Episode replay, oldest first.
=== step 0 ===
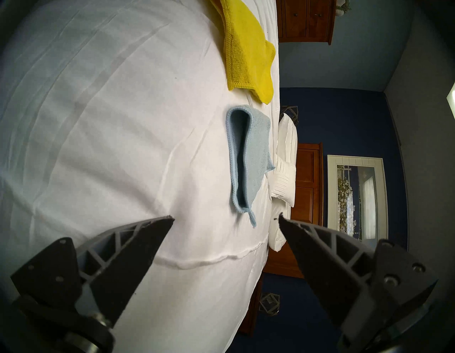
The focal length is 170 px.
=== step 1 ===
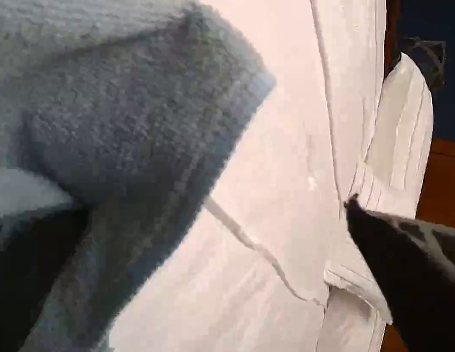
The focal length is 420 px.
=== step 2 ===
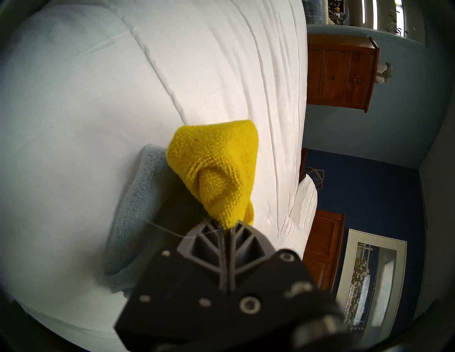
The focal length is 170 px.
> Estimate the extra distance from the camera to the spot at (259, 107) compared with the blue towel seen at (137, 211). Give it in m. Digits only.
0.22
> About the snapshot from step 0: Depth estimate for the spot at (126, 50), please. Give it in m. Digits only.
0.11
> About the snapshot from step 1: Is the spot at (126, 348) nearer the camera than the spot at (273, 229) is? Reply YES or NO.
YES
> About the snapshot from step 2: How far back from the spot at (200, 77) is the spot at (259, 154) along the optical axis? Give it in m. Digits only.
0.20
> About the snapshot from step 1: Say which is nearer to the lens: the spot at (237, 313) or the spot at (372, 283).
spot at (237, 313)
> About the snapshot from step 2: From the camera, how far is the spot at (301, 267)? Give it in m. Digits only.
0.07
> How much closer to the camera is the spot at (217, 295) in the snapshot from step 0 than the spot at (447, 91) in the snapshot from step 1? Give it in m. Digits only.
1.89
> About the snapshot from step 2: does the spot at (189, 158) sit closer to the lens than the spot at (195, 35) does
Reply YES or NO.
YES
